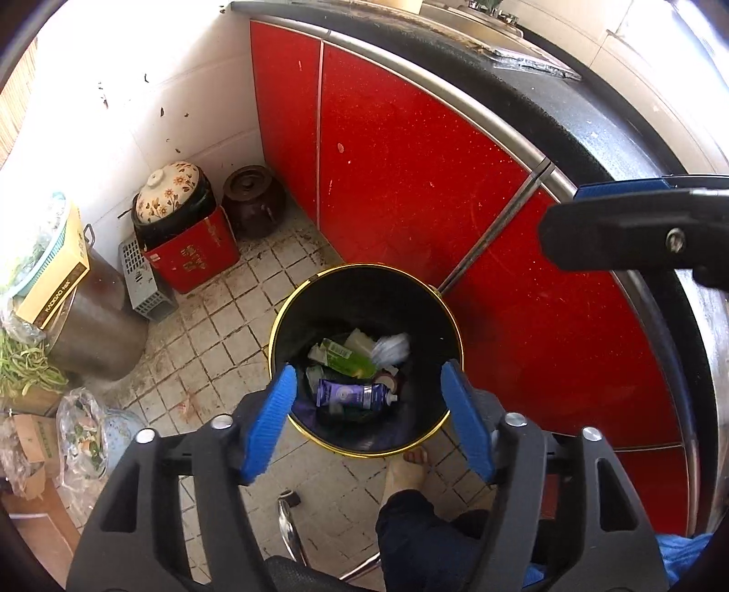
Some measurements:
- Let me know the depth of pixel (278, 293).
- Its depth is about 87.7 cm.
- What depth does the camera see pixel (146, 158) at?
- It's roughly 57.1 cm from the lens.
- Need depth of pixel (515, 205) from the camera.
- Roughly 25.2 cm.
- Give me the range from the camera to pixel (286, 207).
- 100.8 cm.
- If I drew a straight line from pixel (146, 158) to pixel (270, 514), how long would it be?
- I get 111.6 cm.
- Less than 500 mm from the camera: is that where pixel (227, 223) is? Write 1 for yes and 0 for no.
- 0
